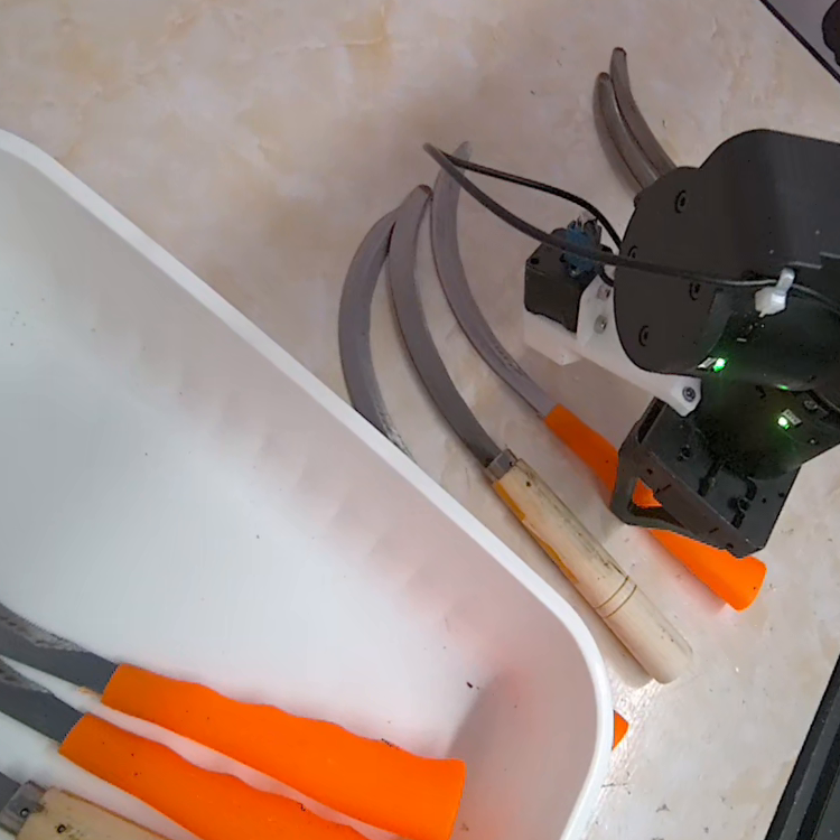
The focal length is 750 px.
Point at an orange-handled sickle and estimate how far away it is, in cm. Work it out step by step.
Position in the image: (401, 790)
Edges: (104, 702), (458, 807)
Span in pixels = sqrt((458 - 104)^2 + (807 - 702)^2) = 369 px
Physical span ≈ 14.2 cm
Distance = focal length * physical span / span in pixels = 750 * 14.2 / 369 = 28.9 cm
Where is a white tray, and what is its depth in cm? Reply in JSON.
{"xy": [162, 491], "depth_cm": 32.2}
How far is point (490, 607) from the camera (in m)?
0.317
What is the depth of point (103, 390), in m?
0.324
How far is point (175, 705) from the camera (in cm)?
28.9
